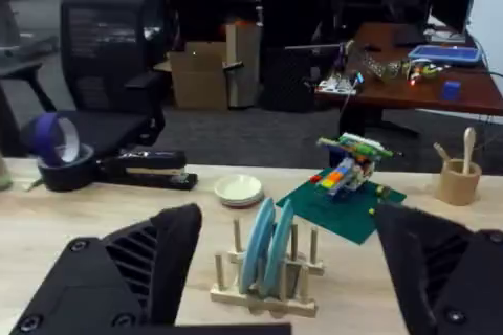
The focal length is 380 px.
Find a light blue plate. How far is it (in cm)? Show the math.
Position in the image: (263, 224)
Edges: (246, 291), (270, 198)
Size in the image = √((270 - 246)² + (291 - 198)²) = 96 px
True size ≈ 10.7 cm
Depth = focal length · true size / size in the image = 380 · 10.7 / 96 = 42.4 cm
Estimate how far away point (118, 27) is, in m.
1.84
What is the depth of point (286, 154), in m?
2.68
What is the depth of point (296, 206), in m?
0.63
